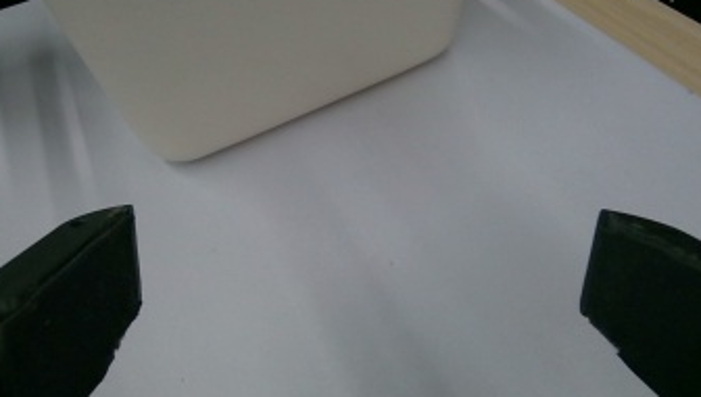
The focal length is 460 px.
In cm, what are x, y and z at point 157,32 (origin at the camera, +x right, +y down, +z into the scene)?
(-9.4, -8.1, 21.1)

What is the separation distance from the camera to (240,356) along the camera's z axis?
0.766ft

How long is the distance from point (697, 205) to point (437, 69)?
18.1 centimetres

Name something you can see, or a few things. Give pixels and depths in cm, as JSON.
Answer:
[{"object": "bin", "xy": [236, 30], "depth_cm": 23.2}]

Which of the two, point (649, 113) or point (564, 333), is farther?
point (649, 113)

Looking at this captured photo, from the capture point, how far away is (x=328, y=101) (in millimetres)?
314

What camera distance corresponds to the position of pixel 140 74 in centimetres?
22.8

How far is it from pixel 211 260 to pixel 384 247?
10.2cm

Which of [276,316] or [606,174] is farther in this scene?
[606,174]

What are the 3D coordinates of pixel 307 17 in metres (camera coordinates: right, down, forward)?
(-0.024, -0.101, 0.248)

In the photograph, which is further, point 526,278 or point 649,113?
point 649,113

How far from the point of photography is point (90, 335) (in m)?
0.071

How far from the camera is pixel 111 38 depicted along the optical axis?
204mm

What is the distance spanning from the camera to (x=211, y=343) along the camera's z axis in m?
0.237

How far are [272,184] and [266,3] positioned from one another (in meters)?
0.113

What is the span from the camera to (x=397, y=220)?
27.5 centimetres

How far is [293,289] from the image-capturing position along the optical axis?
25.2 centimetres

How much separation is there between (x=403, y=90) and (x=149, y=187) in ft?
0.629
